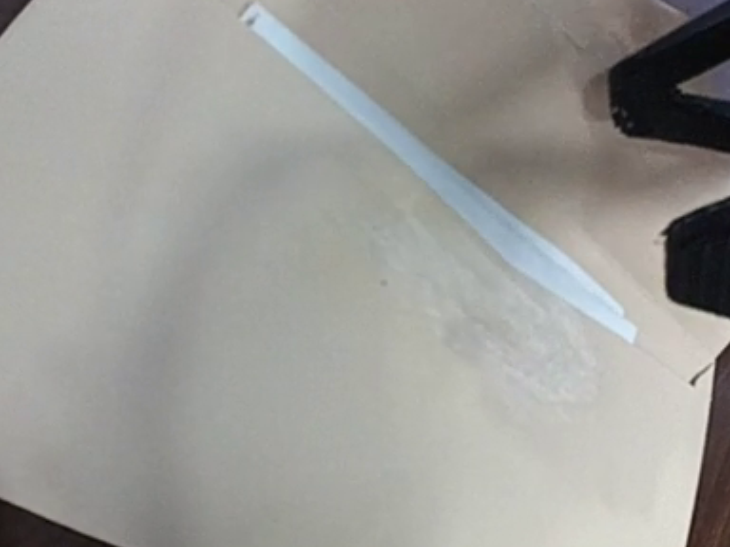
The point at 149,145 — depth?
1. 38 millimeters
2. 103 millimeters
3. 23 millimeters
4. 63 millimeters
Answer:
2
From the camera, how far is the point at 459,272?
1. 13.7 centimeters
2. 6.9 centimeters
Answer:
1
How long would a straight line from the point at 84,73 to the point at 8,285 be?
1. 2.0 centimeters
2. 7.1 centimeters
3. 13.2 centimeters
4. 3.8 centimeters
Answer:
4
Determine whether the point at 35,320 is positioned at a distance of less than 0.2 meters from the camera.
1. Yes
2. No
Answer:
1
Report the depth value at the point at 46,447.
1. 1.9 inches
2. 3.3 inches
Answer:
2
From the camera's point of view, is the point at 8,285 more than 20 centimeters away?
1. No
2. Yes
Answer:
1
